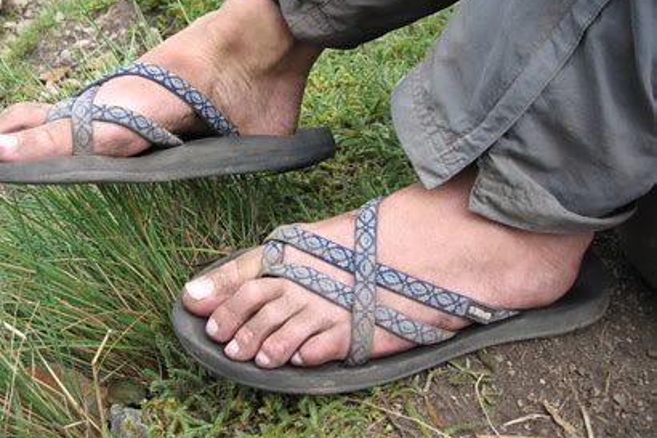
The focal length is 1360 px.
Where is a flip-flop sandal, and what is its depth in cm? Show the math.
Position in the image: (386, 318)
Endpoints: (175, 324), (608, 302)
Size in the image = sqrt((608 - 175)^2 + (324 - 302)^2) = 434 px
Real size ≈ 27.0 cm
Depth = focal length * real size / size in the image = 1360 * 27.0 / 434 = 84.6 cm
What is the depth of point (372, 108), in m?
1.178
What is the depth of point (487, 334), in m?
0.864
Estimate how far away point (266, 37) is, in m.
0.992
